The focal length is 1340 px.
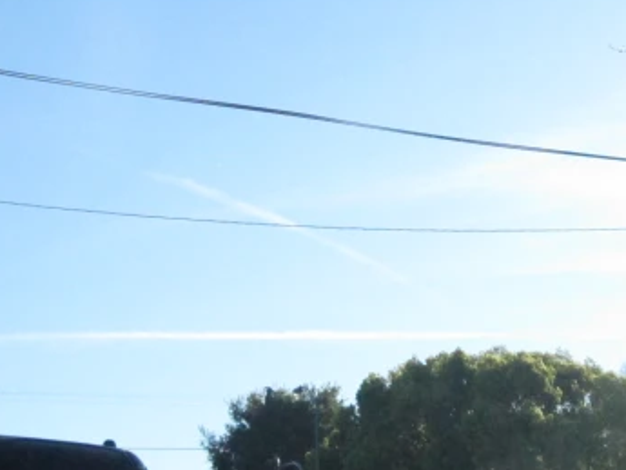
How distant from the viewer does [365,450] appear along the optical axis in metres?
48.8

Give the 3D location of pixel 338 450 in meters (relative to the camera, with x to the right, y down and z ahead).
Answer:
(1.04, 8.69, 54.82)

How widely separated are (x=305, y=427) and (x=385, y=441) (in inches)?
657

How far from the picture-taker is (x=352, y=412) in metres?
52.5

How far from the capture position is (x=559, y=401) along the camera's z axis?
44722mm

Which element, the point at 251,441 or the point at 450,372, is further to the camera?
the point at 251,441

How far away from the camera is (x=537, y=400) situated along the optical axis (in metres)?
44.9

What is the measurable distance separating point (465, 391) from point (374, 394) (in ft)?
15.1

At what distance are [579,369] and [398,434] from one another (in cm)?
695

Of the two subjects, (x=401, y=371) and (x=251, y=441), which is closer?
(x=401, y=371)

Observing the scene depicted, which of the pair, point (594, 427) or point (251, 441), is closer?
point (594, 427)

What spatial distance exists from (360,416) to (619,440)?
33.8ft

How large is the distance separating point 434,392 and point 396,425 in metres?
2.19

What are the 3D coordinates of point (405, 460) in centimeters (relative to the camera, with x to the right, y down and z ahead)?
(327, 790, 4775)

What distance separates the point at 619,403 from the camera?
146ft

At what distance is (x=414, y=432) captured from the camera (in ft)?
156

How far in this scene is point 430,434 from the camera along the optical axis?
46562mm

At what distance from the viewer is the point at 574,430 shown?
4332cm

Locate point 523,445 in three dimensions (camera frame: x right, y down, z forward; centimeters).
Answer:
(684, 682, 4387)

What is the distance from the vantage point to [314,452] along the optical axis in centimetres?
5391

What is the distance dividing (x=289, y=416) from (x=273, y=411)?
2.73ft
